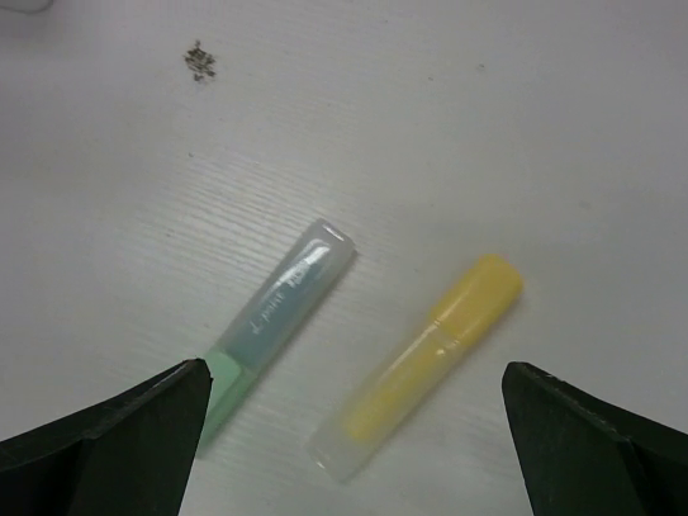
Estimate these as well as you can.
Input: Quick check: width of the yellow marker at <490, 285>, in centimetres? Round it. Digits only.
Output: 2
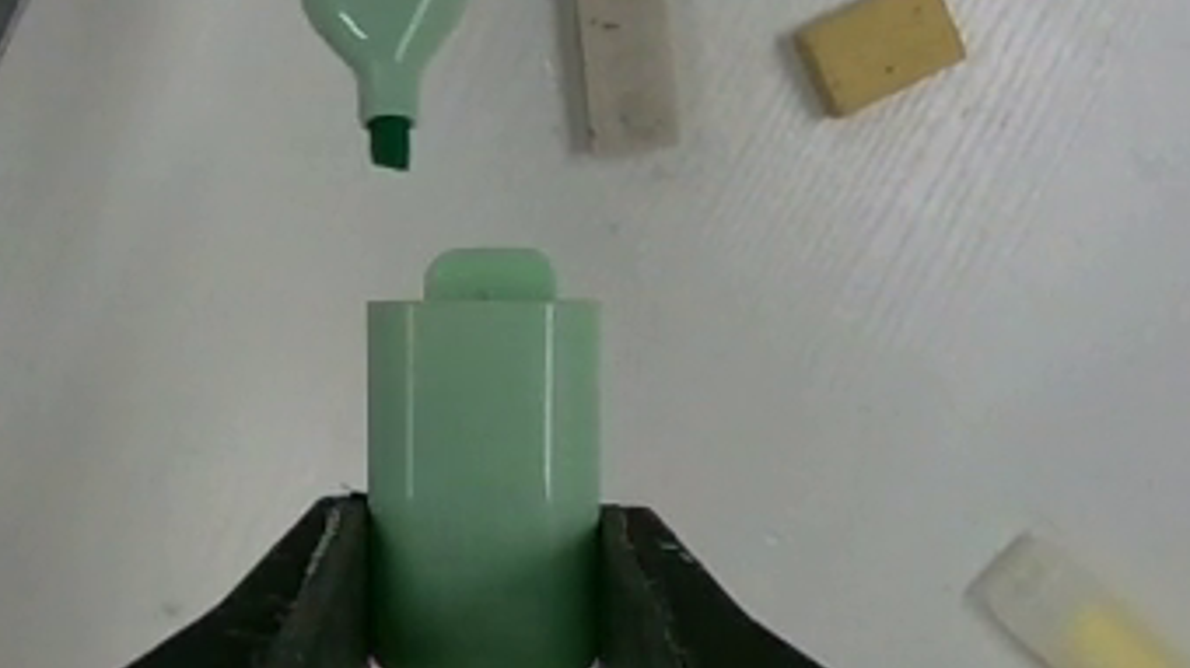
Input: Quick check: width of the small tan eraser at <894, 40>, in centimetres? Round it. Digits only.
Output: 2
